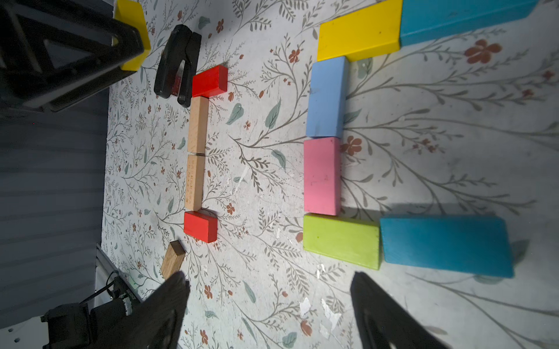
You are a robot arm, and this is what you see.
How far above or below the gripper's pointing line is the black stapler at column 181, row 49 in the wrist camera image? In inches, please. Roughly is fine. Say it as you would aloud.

Four inches up.

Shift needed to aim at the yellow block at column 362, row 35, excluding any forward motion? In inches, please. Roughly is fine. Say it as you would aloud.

Three inches to the right / four inches up.

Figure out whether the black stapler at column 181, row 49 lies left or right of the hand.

Left.

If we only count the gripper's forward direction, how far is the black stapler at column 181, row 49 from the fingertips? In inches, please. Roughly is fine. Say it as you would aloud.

Ten inches.

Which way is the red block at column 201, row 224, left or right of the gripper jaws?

Left.

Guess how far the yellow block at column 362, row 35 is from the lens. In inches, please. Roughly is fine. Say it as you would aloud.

Six inches.

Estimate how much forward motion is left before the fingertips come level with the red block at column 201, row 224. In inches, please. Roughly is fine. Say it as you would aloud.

Six inches.

